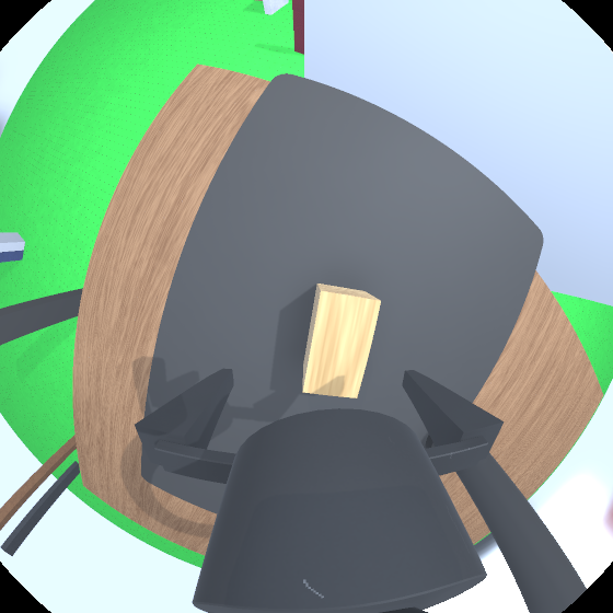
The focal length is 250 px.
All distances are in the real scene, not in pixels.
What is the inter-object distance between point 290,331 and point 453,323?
0.616 feet

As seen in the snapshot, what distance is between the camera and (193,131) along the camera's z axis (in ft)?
0.690

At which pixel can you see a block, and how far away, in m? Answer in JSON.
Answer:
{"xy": [338, 340], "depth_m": 0.198}

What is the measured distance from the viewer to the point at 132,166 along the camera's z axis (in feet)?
0.707

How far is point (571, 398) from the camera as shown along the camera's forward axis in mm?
296

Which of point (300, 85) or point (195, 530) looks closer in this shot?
point (300, 85)

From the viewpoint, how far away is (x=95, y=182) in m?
1.037

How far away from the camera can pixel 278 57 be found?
2.995 feet

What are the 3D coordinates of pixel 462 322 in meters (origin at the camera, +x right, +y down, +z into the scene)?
(0.185, 0.019, 0.254)

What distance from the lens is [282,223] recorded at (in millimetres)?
232

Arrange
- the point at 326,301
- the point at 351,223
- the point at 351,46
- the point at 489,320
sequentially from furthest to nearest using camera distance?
1. the point at 351,46
2. the point at 489,320
3. the point at 351,223
4. the point at 326,301

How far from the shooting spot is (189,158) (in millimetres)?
217

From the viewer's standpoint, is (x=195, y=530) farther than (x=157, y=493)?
Yes

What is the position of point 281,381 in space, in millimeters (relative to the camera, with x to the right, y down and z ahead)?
(-27, 83, 265)

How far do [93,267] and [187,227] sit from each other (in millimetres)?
158

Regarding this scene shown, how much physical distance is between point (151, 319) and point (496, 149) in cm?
73.1

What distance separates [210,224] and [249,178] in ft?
0.200

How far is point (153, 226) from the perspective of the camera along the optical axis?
0.760 ft
